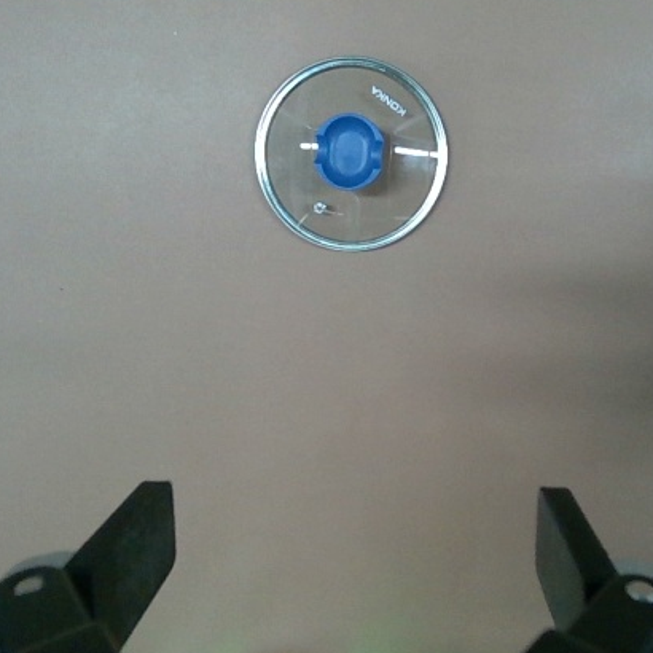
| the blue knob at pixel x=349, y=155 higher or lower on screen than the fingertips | Higher. |
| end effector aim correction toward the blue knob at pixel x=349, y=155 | 28mm left / 141mm up. |
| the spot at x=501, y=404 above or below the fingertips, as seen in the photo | Above. |
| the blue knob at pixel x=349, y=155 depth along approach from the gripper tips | 356mm. |
